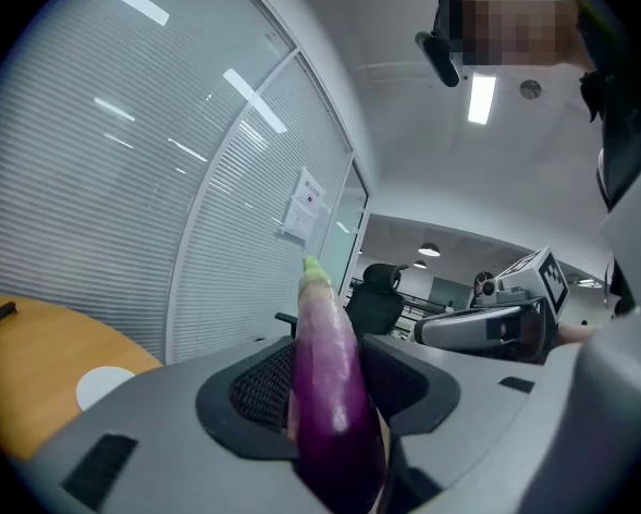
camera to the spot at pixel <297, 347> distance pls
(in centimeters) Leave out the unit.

9.5

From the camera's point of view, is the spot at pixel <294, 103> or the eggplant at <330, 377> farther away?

spot at pixel <294, 103>

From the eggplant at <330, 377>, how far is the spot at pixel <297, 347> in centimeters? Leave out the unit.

2.8

